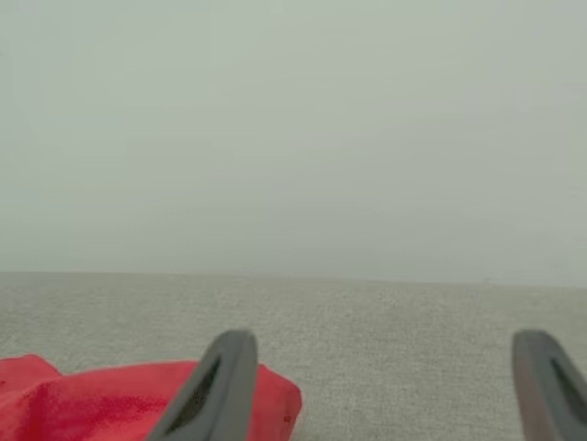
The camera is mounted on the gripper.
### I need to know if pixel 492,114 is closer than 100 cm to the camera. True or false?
true

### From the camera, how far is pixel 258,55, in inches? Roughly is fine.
26 in

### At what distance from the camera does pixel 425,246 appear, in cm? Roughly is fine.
68 cm

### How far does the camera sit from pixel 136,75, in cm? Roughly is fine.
69 cm

